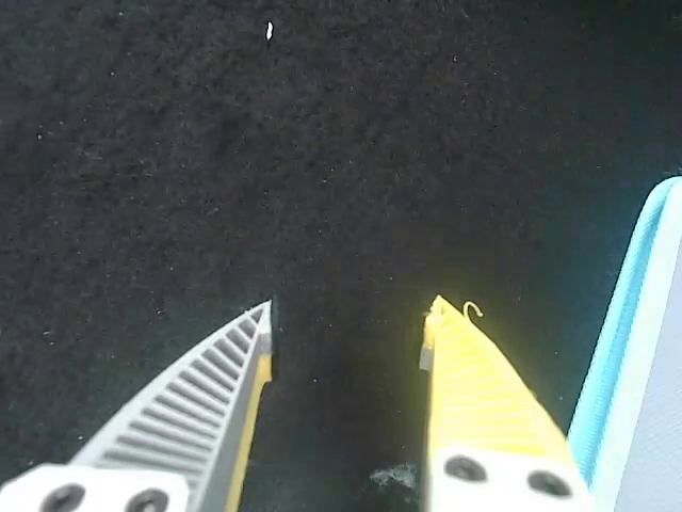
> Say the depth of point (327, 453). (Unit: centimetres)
Along the camera's viewing axis, point (327, 453) is 17.5 centimetres out.
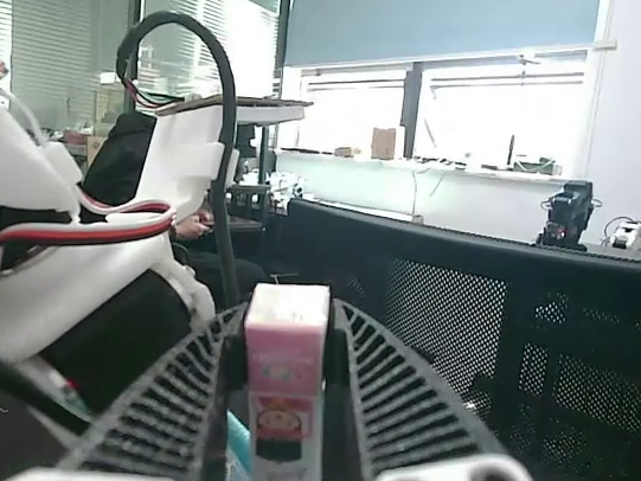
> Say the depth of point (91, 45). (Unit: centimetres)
Along the camera's viewing axis, point (91, 45) is 282.4 centimetres out.
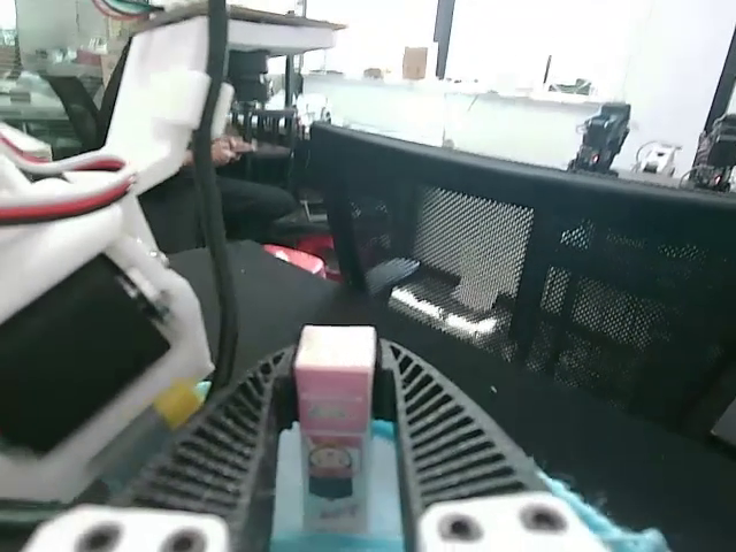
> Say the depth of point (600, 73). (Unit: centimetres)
Along the camera's viewing axis, point (600, 73) is 228.2 centimetres out.
